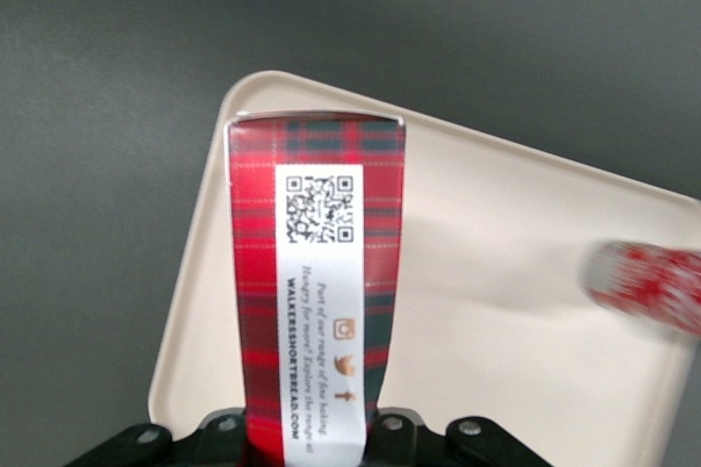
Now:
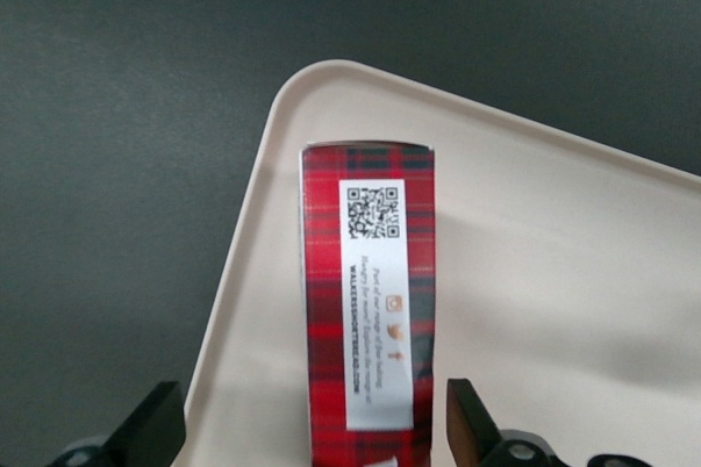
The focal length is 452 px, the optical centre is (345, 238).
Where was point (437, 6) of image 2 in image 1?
[343, 26]
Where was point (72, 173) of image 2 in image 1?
[73, 157]
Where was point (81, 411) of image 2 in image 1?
[88, 335]
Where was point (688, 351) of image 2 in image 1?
[536, 277]
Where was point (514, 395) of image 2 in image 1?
[410, 314]
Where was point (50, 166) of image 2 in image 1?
[56, 153]
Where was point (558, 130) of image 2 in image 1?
[433, 117]
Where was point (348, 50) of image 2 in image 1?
[277, 61]
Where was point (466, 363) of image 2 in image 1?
hidden
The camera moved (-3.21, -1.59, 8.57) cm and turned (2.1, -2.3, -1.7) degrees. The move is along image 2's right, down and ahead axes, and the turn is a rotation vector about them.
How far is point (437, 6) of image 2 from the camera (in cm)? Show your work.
Match in image 1: (343, 26)
Lens distortion: small
With the camera's turn undone = (343, 26) rotated by (-2.1, 2.3, 1.7) degrees = (367, 46)
Shift in x = 367 - 437 = -70 px
Pixels from centre = 367 - 345 = 22 px
Depth = (focal length · move right - pixels from centre · move ahead) / shift = (452 · (-3.21) - 22 · 8.57) / (-70) = (-1450.92 - 188.54) / (-70) = -1639.46 / (-70) = 23.4 cm
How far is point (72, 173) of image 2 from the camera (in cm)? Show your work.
Match in image 1: (73, 157)
Lens distortion: small
With the camera's turn undone = (73, 157) rotated by (-2.1, 2.3, 1.7) degrees = (101, 168)
Shift in x = 101 - 72 = 29 px
Pixels from centre = 101 - 345 = -244 px
Depth = (focal length · move right - pixels from centre · move ahead) / shift = (452 · (-3.21) - (-244) · 8.57) / 29 = (-1450.92 - (-2091.08)) / 29 = 640.16 / 29 = 22.1 cm
